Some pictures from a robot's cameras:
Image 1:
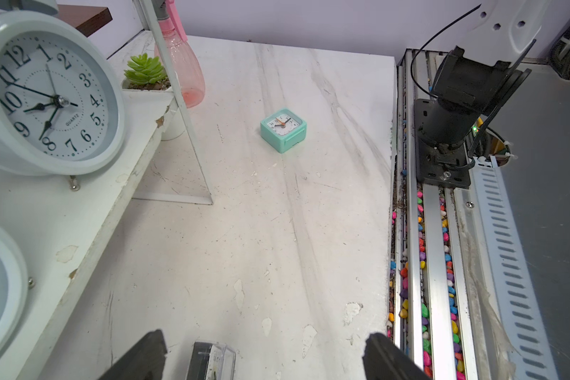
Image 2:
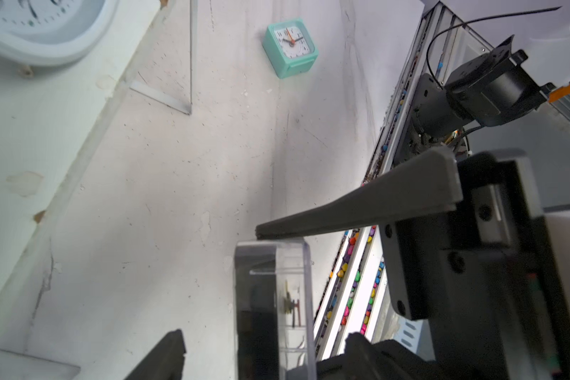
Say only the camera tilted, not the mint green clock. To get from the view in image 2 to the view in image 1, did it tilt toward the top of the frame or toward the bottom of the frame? Toward the top of the frame
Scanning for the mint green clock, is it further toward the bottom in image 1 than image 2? Yes
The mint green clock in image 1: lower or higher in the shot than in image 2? Lower
